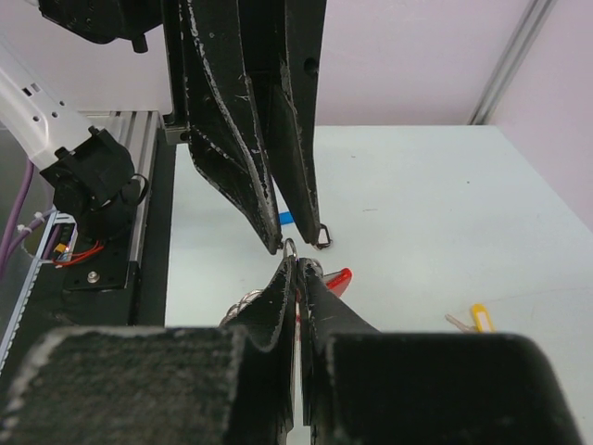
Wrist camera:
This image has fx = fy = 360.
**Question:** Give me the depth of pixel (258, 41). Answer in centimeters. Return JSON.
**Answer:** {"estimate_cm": 16.8}

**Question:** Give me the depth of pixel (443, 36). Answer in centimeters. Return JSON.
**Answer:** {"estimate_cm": 69.8}

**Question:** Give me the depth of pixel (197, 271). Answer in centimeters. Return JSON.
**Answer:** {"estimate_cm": 48.6}

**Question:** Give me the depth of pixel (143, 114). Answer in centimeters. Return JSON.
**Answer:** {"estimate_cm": 70.7}

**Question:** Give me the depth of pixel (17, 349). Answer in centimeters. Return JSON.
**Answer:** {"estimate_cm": 39.1}

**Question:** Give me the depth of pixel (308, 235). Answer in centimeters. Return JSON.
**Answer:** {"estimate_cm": 17.3}

